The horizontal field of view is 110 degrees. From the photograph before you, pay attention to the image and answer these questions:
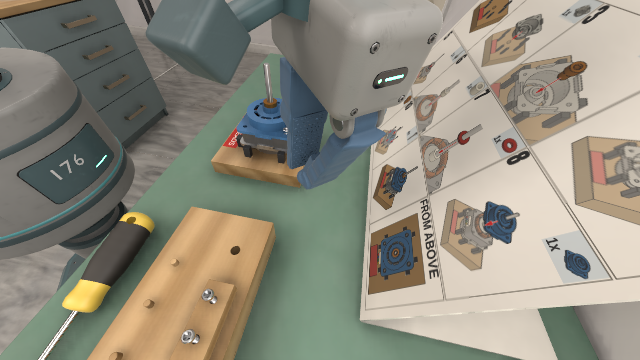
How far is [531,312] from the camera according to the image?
246mm

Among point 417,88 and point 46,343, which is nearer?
point 46,343

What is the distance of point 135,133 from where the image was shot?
150.5cm

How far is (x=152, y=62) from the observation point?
89.85 inches

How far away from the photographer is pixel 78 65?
109.8 centimetres

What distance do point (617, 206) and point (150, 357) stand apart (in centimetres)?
31.9

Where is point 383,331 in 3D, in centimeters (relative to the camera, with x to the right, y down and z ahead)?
(6.4, 15.2, 22.8)

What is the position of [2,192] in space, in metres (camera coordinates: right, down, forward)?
(-0.506, 0.020, 0.363)

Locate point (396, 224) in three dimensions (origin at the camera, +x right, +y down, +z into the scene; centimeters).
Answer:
(8.5, 5.0, 25.3)

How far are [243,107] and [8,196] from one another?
40.4cm

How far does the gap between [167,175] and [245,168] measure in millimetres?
121

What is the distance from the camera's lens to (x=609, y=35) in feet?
0.54

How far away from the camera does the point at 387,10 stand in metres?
0.08

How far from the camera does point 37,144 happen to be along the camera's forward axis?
0.38m

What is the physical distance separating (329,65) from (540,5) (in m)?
0.30

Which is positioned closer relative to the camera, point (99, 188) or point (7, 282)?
point (99, 188)

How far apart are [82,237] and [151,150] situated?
1050 millimetres

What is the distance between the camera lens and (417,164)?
27.5cm

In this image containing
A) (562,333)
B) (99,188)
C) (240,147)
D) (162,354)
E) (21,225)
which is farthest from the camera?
(99,188)

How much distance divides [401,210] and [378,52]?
20.5 centimetres

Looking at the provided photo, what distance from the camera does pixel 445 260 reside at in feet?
0.61

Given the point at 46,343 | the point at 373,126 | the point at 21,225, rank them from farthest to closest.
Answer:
the point at 21,225 → the point at 46,343 → the point at 373,126

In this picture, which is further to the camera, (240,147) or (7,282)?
(7,282)
